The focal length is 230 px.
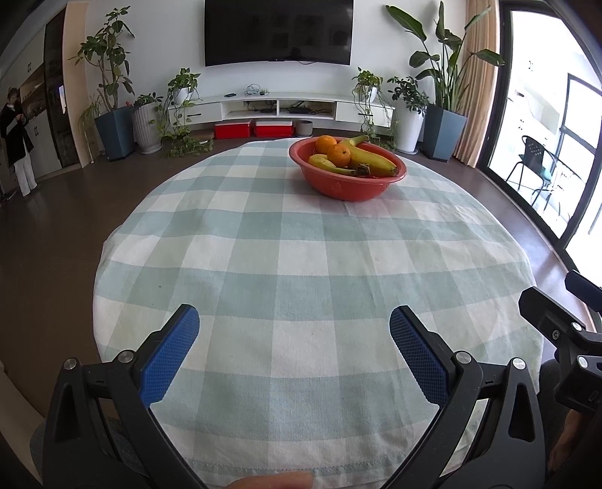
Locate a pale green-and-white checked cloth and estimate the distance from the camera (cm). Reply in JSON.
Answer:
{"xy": [301, 271], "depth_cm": 25.7}

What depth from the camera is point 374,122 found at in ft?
5.88

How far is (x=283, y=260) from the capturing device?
268mm

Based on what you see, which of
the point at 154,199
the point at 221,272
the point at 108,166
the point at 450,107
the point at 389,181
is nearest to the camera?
the point at 221,272

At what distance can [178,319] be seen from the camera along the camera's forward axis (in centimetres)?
9.2

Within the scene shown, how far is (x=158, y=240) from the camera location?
11.15 inches

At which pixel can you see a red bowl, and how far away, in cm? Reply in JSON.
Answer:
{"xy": [346, 180], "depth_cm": 30.5}

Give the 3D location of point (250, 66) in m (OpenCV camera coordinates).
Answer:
(-0.392, -1.622, 1.684)

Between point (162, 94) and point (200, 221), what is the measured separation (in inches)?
90.49

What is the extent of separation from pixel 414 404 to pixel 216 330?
0.19 metres

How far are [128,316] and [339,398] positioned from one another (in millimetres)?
225

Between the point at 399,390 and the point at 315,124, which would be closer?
the point at 399,390

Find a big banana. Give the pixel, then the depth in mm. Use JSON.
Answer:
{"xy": [371, 158], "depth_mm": 334}

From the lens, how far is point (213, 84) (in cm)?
176.3

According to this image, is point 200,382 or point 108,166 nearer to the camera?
point 200,382

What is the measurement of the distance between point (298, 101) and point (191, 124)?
1049 mm

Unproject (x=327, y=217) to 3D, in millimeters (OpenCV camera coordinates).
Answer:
(49, -34, 332)

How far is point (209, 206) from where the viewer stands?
34.2 cm

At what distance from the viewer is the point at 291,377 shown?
169 millimetres

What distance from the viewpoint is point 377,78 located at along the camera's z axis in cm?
156.4

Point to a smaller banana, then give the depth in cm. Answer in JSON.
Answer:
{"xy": [325, 163], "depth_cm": 33.8}
